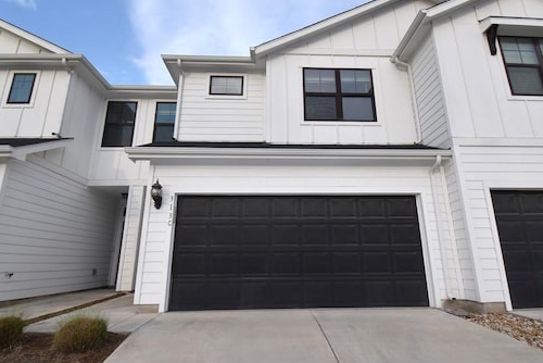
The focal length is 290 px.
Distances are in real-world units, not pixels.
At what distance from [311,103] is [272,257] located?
3838 millimetres

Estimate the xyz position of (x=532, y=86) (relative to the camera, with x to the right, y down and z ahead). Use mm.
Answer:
(5487, -1996, 5736)

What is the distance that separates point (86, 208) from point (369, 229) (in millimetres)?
8190

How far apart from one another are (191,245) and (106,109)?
260 inches

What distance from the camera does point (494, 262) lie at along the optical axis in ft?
15.8

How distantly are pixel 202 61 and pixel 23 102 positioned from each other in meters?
4.81

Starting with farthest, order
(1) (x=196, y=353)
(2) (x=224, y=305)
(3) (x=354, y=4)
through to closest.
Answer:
(3) (x=354, y=4)
(2) (x=224, y=305)
(1) (x=196, y=353)

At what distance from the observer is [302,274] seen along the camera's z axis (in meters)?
5.42

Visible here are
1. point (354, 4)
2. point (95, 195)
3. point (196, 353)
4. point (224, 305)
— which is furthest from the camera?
point (95, 195)

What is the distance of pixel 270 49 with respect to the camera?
7295 millimetres

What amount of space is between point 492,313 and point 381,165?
3.06 m

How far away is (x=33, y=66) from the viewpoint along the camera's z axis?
25.9ft

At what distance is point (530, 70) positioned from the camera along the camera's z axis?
5.85m

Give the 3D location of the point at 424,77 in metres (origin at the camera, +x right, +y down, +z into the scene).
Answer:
(3.53, -2.39, 6.39)

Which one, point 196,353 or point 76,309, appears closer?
point 196,353

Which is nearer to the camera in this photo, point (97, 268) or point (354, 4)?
point (354, 4)

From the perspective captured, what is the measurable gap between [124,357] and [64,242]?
247 inches

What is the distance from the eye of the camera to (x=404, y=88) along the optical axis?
277 inches

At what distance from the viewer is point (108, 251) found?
401 inches

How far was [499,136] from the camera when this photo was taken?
17.5 ft

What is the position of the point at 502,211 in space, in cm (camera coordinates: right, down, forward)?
(428, 55, 515)

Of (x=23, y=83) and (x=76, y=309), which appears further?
(x=23, y=83)

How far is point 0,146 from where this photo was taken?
5881mm
